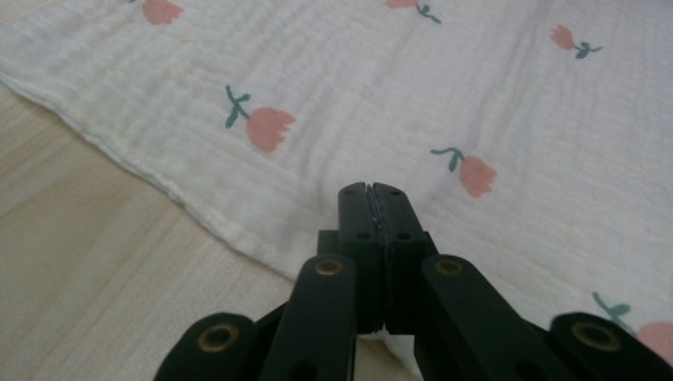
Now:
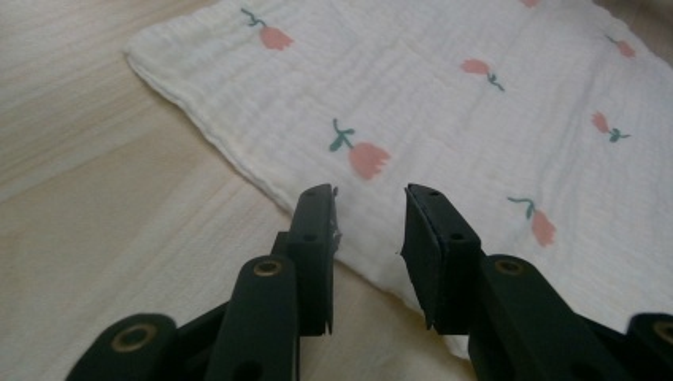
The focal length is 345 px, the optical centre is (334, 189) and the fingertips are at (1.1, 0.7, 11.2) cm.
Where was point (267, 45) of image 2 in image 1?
[152, 20]
